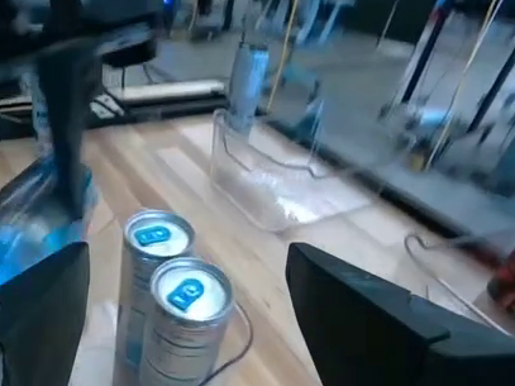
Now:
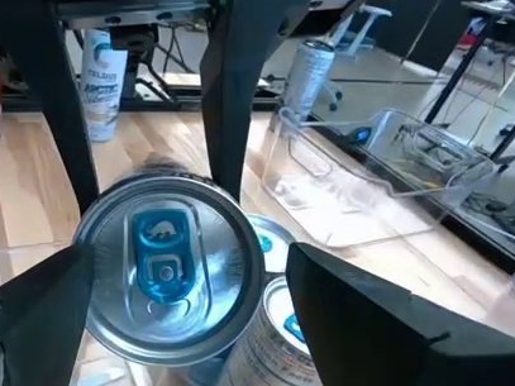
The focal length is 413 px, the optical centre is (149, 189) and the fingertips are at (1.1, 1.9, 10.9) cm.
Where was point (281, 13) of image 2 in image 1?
[73, 65]
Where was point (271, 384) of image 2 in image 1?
[168, 349]
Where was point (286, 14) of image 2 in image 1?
[80, 65]
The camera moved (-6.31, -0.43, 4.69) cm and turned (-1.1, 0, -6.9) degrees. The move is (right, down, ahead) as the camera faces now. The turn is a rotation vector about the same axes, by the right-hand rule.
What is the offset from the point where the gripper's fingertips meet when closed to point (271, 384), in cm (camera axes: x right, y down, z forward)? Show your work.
Same point in image 1: (168, 349)
Lens distortion: small
Without the rotation = (168, 349) rotated by (1.1, 0, 6.9) degrees = (149, 341)
Shift in x = 149 − 271 = -122 px
Pixels from centre = 149 − 149 = 0 px
Depth = (focal length × move right − pixels from centre × move ahead) ÷ shift = (413 × (-6.31) − 0 × 4.69) ÷ (-122) = (-2606.03 − 0) ÷ (-122) = -2606.03 ÷ (-122) = 21.4 cm
Right of the camera = (x − centre x) × depth ÷ focal length = (271 − 149) × 21.4 ÷ 413 = 6.3 cm
Down from the camera = (y − centre y) × depth ÷ focal length = (384 − 189) × 21.4 ÷ 413 = 10.1 cm
From the fingertips = (right, down, depth) − fingertips = (6.3, 10.1, 21.4) − (1.1, 1.9, 10.9) = (5.2, 8.2, 10.5) cm
Between the fingers? no
